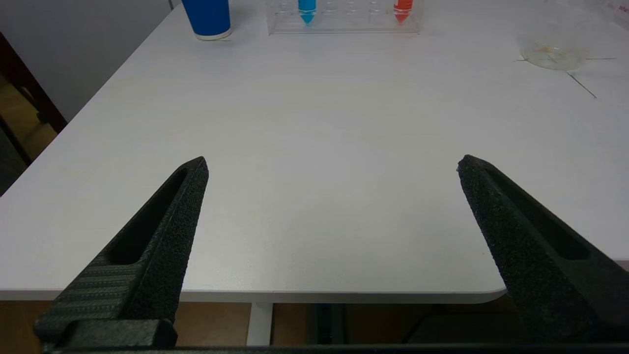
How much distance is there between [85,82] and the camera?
857mm

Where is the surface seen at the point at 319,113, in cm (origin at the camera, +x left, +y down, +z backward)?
(-1.0, -7.3, -38.0)

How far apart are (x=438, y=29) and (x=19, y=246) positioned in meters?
0.584

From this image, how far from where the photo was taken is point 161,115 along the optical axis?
1.268 ft

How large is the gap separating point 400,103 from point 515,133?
0.429 feet

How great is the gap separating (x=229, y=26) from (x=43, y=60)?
628 millimetres

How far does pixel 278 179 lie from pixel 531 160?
0.259 m

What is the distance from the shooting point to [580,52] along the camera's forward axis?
452 millimetres

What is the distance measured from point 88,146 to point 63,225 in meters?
0.108

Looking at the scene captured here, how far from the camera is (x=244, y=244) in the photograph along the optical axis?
10.41 inches

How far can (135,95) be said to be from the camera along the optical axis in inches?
16.32

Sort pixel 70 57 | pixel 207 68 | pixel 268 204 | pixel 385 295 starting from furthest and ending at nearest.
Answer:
1. pixel 70 57
2. pixel 207 68
3. pixel 268 204
4. pixel 385 295

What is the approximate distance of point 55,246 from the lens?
0.267 meters

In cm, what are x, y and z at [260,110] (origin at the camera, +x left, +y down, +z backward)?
(6.2, -7.8, -38.7)

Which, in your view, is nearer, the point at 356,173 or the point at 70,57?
the point at 356,173

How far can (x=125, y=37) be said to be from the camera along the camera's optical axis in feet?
2.437

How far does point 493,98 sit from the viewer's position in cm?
39.2

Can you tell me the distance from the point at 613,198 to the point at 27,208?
54.4 cm

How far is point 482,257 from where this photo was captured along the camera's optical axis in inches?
9.85

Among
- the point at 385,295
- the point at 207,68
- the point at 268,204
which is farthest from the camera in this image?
the point at 207,68

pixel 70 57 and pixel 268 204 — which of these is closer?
pixel 268 204

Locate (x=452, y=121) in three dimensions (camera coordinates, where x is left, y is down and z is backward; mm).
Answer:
(-163, -61, -364)

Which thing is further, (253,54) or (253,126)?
(253,54)
